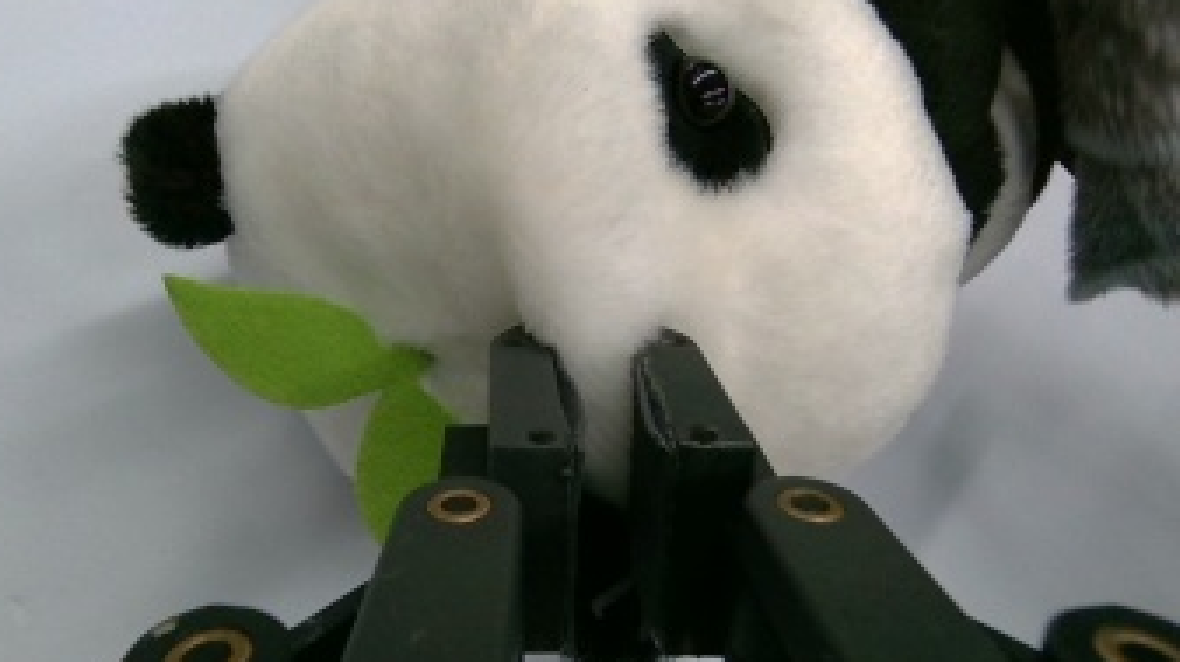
(1) For the black ear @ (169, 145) to end up at the black-and-white panda plush, does it shift right or left?
Solution: right
(2) Going by the photo, to move the green felt leaf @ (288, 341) to where the black-and-white panda plush is, would you go right or left?
Solution: right
(3) Is the width of the black ear shorter than 28 mm? Write 1 for yes and 0 for no.
Solution: 1
(4) With the green felt leaf as the fixed target, is the black ear moved down or up in the image?
Solution: down
(5) To be placed on the black-and-white panda plush, does the green felt leaf have to go down or up in the frame?
Solution: up
